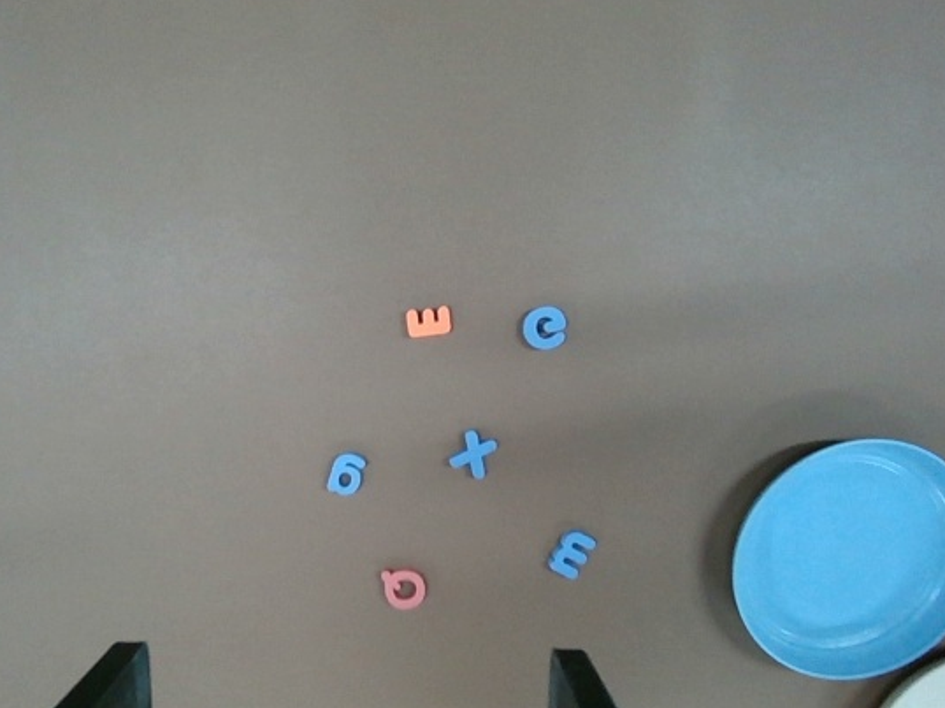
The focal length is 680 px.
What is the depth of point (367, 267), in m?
0.505
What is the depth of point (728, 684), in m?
0.572
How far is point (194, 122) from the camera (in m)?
0.484
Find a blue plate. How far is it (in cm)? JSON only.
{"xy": [842, 547], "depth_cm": 54.8}
